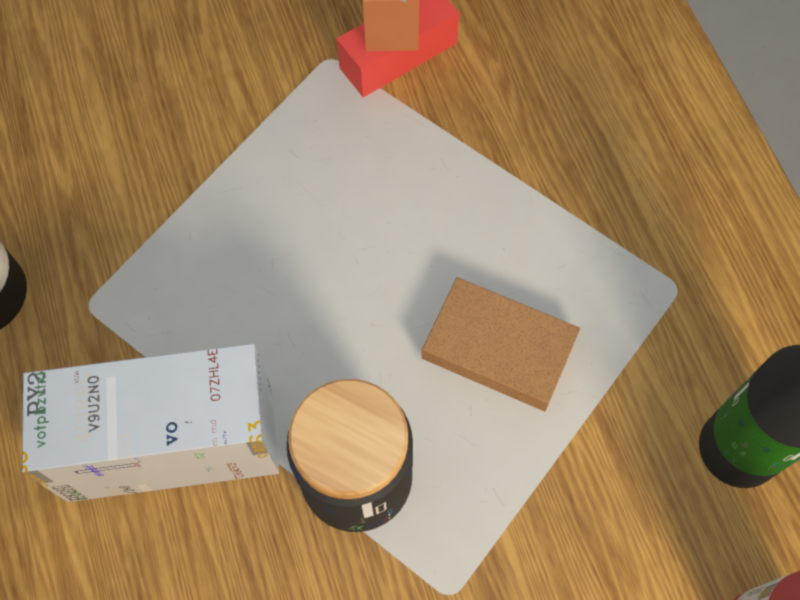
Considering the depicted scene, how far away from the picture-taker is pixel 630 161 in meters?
0.83

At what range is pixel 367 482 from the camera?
0.61 m

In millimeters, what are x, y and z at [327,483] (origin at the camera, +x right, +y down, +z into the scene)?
(-44, 112, 612)

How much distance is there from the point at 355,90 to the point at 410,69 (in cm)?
5.2

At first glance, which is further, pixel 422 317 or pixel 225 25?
pixel 225 25

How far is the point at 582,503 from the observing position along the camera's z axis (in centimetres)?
72.4

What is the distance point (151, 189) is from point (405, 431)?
1.112 feet

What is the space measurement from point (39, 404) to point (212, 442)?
0.12 metres

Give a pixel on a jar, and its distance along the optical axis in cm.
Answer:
(351, 454), 61.9 cm

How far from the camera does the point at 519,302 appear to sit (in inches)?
30.88

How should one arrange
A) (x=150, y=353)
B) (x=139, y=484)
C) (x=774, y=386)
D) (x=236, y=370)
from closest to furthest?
(x=774, y=386) → (x=236, y=370) → (x=139, y=484) → (x=150, y=353)

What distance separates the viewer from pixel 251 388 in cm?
65.9

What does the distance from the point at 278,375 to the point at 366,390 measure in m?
0.15

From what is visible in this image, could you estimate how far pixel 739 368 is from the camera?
76.3 cm

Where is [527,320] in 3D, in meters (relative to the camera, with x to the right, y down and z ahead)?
(0.096, 0.015, 0.754)

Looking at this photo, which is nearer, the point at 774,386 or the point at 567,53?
the point at 774,386

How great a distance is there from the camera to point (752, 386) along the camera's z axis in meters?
0.63

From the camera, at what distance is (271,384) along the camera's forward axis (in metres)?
0.76
